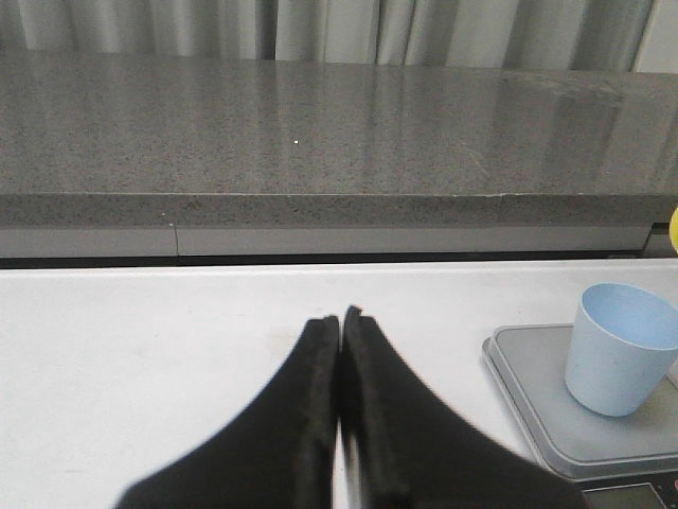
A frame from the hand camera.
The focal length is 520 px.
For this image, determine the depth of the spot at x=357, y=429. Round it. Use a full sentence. The camera sees the spot at x=357, y=429 at a depth of 9 centimetres.
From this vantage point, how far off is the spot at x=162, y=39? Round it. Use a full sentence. The camera's distance to the spot at x=162, y=39 comes out to 109 centimetres.
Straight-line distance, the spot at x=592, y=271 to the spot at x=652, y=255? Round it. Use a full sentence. distance from the spot at x=592, y=271 to the spot at x=652, y=255 is roughly 11 centimetres
